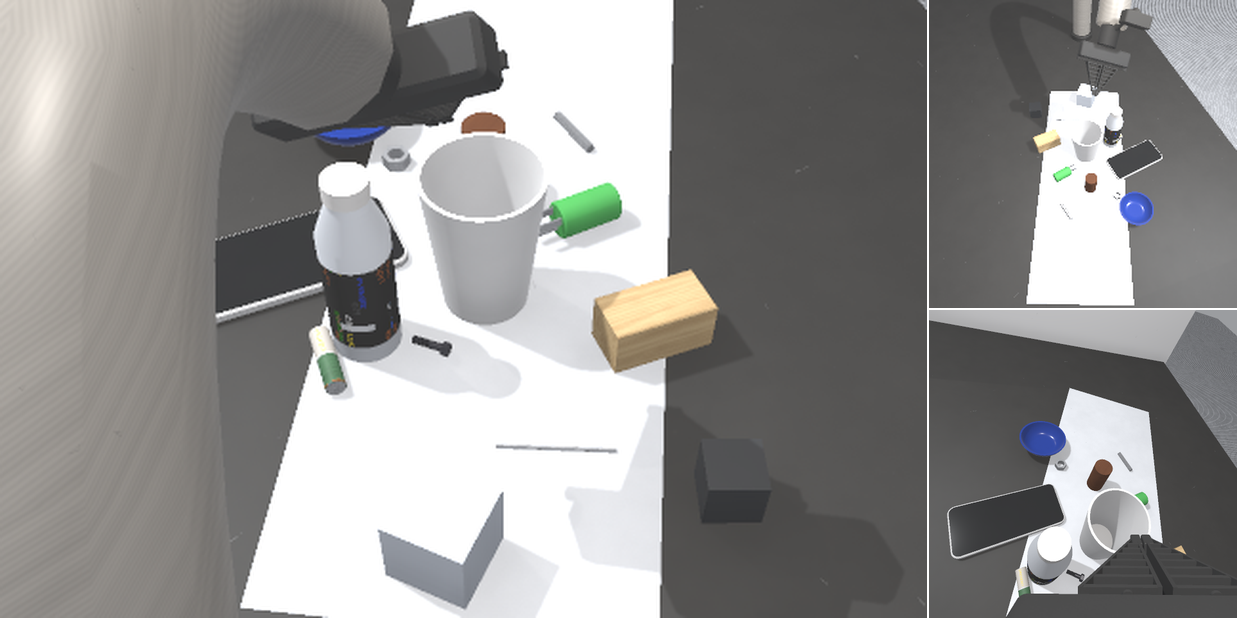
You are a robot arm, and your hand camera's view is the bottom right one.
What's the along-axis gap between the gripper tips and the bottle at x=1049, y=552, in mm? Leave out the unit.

19

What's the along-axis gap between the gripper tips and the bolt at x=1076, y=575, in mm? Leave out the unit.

130

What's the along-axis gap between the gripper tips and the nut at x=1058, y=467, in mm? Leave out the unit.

228

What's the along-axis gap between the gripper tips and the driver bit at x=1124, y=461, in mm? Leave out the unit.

293

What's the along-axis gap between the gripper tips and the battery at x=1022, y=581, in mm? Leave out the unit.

101

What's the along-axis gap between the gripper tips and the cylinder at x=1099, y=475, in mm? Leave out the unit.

190

